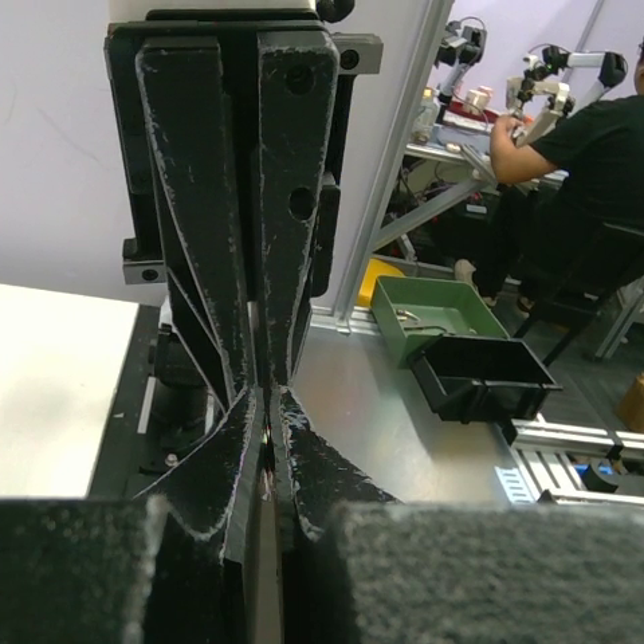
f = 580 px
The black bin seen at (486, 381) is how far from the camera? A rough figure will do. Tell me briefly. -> About 785 mm.
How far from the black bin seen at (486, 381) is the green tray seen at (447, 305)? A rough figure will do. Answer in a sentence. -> My estimate is 312 mm.
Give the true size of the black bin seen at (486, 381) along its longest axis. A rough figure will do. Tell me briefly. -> 191 mm, roughly.
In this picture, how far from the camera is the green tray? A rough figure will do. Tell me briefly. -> Approximately 1074 mm.
